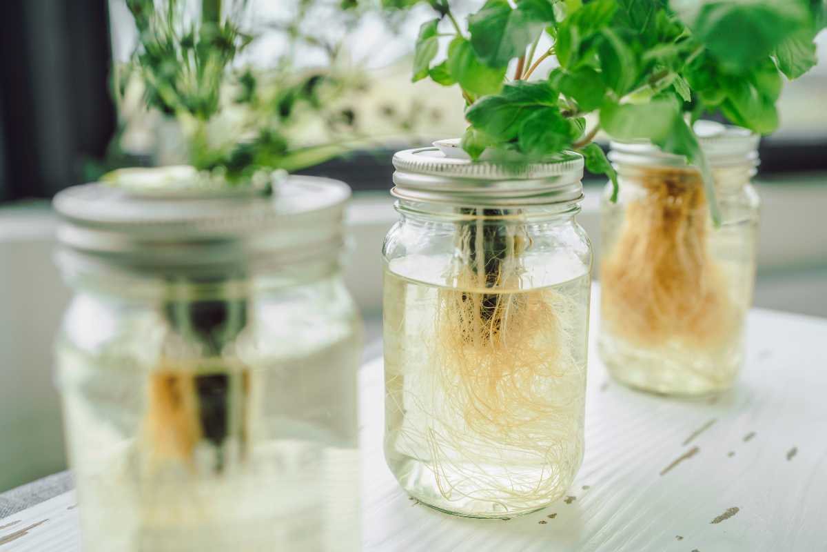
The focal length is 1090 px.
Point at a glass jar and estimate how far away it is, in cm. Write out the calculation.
Position in the image: (484, 331)
Opposite edges: (484, 162), (484, 515)
Apparent span = 515 - 162 = 353 px
Real span: about 12.1 cm
Depth = focal length * real span / apparent span = 1090 * 12.1 / 353 = 37.4 cm
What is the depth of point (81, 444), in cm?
31.6
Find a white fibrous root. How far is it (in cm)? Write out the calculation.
Position in the image: (496, 382)
Opposite edges: (491, 228), (504, 511)
Apparent span = sqrt((504 - 491)^2 + (511 - 228)^2) = 283 px
Real span: about 9.7 cm
Depth = focal length * real span / apparent span = 1090 * 9.7 / 283 = 37.4 cm
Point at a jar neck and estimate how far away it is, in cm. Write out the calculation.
Position in the image: (187, 283)
Opposite edges: (65, 281), (338, 273)
Apparent span = sqrt((338 - 65)^2 + (281 - 273)^2) = 273 px
Real span: about 7.5 cm
Depth = focal length * real span / apparent span = 1090 * 7.5 / 273 = 29.9 cm
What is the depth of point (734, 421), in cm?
47.2
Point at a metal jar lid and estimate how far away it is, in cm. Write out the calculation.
Position in the image: (202, 226)
Opposite edges: (58, 231), (342, 223)
Apparent span = sqrt((342 - 58)^2 + (231 - 223)^2) = 284 px
Real span: about 7.6 cm
Depth = focal length * real span / apparent span = 1090 * 7.6 / 284 = 29.2 cm
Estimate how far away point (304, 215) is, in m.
0.296
